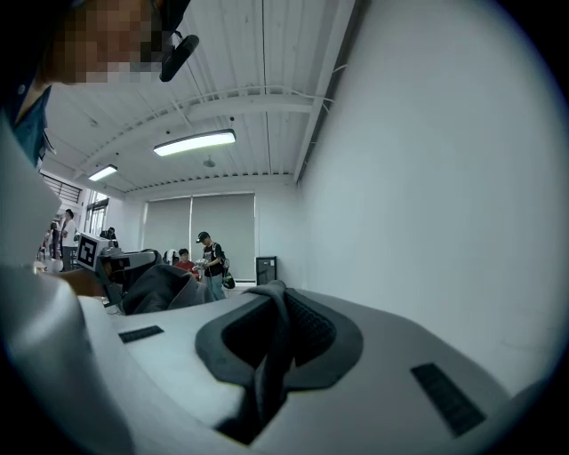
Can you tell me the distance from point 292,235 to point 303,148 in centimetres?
168.9

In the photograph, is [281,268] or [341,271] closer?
[341,271]

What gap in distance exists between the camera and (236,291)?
8.493ft

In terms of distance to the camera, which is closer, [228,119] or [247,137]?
[228,119]

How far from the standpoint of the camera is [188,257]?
96.86 inches

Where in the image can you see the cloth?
(272, 347)

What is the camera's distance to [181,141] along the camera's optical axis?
48.52 inches

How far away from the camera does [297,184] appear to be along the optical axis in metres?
3.101

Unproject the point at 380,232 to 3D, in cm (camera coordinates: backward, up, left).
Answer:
(-70.2, -6.0, -56.1)

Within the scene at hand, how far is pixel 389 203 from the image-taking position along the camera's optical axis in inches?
24.36

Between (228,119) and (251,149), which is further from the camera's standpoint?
(251,149)

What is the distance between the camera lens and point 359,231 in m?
0.913

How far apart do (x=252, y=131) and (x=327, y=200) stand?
4.814ft

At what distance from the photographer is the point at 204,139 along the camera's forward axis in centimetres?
129.3

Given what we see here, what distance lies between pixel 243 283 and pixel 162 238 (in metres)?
2.553

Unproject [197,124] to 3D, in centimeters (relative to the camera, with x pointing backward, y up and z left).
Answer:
(-139.8, 134.1, 121.1)

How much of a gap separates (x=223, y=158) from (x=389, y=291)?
2.915 meters

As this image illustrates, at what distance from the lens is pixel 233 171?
2748 millimetres
